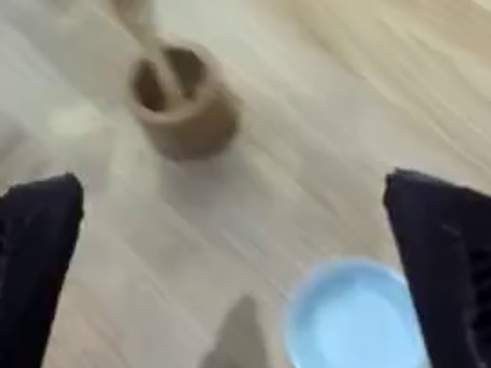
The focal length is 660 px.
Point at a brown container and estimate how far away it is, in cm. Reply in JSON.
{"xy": [191, 127], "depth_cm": 38.5}
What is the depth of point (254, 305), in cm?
38.7
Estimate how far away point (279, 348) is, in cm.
37.5
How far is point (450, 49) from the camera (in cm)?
42.9
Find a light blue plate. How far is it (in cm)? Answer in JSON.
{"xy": [356, 348], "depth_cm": 36.4}
